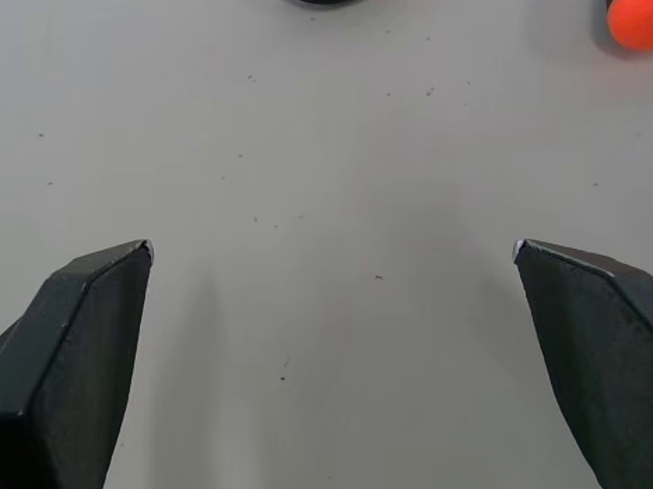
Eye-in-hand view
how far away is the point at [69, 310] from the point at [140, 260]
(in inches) approx. 1.2in
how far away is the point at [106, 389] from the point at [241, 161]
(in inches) approx. 4.0in
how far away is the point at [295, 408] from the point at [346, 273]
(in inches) approx. 1.4in
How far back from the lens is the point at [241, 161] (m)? approx. 0.167m
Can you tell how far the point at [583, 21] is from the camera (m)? approx. 0.179m
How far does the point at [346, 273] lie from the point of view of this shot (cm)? approx. 14.4cm
